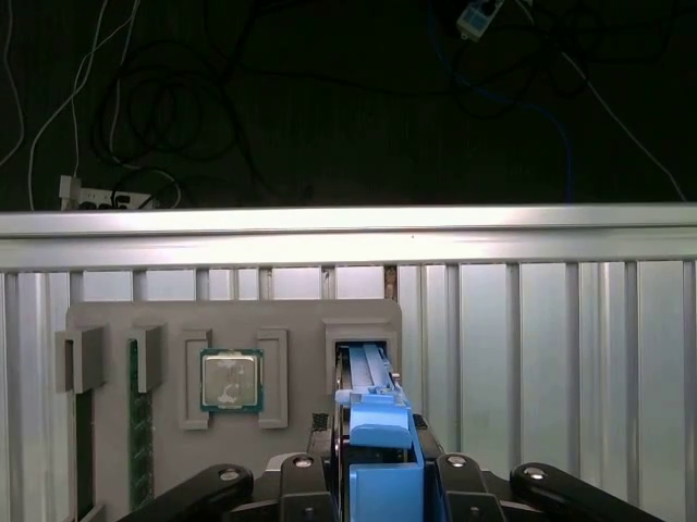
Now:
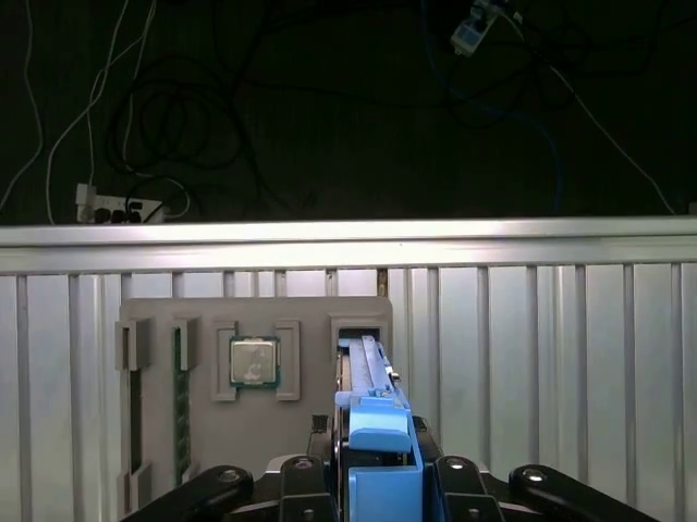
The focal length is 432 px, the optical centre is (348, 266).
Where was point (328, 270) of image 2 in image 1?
[324, 267]
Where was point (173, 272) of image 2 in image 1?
[134, 270]
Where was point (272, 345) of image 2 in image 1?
[254, 360]
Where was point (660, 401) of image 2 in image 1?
out of view
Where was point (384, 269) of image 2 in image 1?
[393, 266]
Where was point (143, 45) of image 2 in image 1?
[130, 28]
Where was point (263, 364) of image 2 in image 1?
[241, 384]
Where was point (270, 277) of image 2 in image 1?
[253, 276]
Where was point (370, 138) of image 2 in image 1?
[371, 128]
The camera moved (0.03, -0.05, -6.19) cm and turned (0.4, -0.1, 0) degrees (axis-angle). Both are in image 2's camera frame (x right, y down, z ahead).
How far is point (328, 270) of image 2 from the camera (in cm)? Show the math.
Match in image 1: (324, 267)
Lens distortion: small
Without the rotation = (324, 267) rotated by (-0.4, 0.1, 0) degrees = (325, 270)
Shift in x = 325 - 328 = -3 px, too small to triangulate
Estimated depth ~ 33.9 cm
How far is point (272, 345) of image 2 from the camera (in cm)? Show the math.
Match in image 1: (254, 360)
Lens distortion: small
Without the rotation = (254, 360) rotated by (-0.4, 0.1, 0) degrees = (255, 363)
Shift in y = 363 - 345 = 18 px
Pixels from centre = 363 - 266 = 97 px
Depth = (focal length * move down - pixels from centre * move ahead) / shift = (432 * (-0.05) - 97 * (-6.19)) / 18 = (-21.6 - (-600.43)) / 18 = 578.83 / 18 = 32.2 cm
